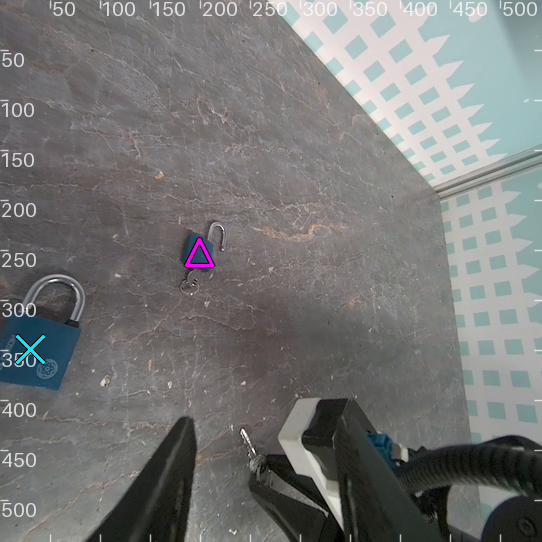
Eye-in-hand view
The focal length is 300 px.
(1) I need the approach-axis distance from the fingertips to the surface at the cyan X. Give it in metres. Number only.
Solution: 0.07
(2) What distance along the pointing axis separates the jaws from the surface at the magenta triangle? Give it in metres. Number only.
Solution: 0.18
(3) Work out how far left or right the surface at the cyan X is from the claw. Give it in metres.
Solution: left: 0.13
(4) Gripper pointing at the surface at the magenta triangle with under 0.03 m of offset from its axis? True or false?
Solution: false
